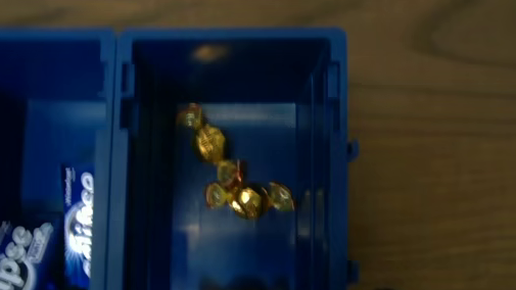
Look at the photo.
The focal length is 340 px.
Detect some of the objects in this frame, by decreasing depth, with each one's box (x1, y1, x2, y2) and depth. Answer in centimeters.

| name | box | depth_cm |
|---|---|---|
| gold wrapped candy | [177, 103, 205, 130] | 22.0 |
| gold wrapped candy | [269, 182, 295, 211] | 21.4 |
| gold wrapped candy | [194, 125, 226, 163] | 21.1 |
| gold wrapped candy | [230, 186, 269, 220] | 20.9 |
| blue eclipse gum pack | [62, 165, 94, 289] | 19.7 |

